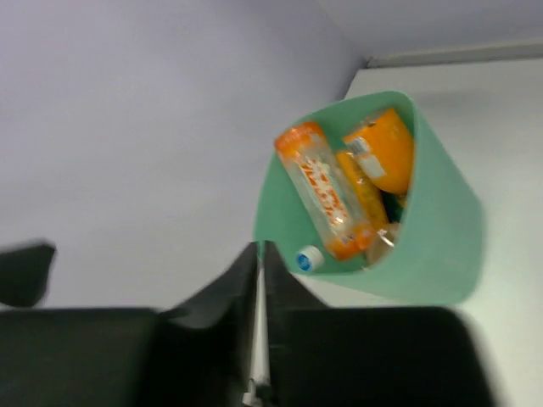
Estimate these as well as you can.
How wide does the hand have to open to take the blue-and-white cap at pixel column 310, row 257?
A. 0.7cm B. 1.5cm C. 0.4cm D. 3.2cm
D. 3.2cm
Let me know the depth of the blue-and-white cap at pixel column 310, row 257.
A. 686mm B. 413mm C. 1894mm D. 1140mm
B. 413mm
